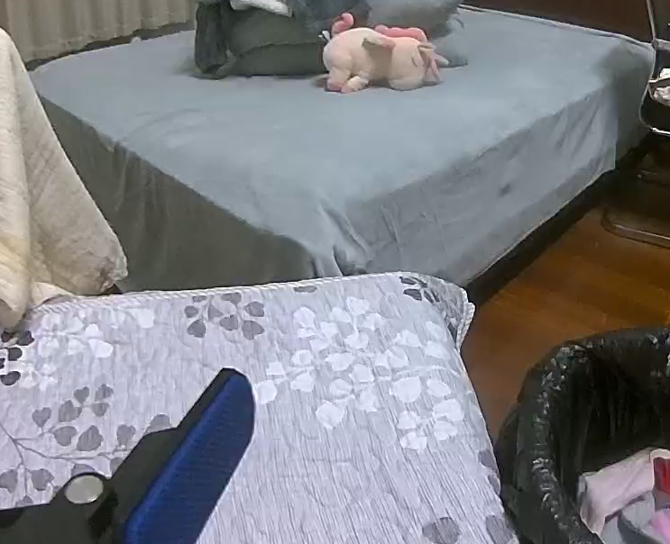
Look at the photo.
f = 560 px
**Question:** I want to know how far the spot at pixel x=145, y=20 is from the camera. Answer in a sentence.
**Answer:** The z-distance from the camera to the spot at pixel x=145, y=20 is 2.44 meters.

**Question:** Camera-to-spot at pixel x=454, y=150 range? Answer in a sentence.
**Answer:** The camera sees the spot at pixel x=454, y=150 at a depth of 1.02 meters.

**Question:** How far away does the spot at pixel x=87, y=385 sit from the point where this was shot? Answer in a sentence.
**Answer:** The spot at pixel x=87, y=385 lies at roughly 0.48 meters from the camera.

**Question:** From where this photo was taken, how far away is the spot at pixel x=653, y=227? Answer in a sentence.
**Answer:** By my estimate, the spot at pixel x=653, y=227 is 1.50 meters from the camera.

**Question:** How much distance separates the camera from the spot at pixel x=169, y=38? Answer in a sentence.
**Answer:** The image puts the spot at pixel x=169, y=38 at a depth of 2.03 meters.

